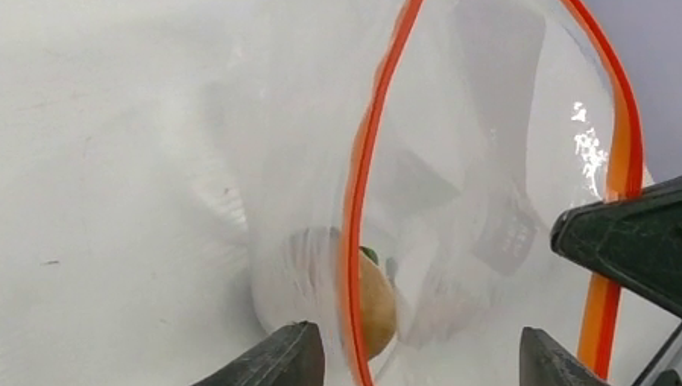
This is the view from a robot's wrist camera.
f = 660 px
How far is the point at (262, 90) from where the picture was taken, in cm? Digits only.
47.0
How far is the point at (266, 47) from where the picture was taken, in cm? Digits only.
48.6
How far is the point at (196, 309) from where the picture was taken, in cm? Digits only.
38.7
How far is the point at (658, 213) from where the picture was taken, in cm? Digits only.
18.1
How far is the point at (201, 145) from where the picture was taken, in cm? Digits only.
42.9
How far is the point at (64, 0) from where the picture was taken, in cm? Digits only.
41.9
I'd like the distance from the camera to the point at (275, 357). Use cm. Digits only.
11.8
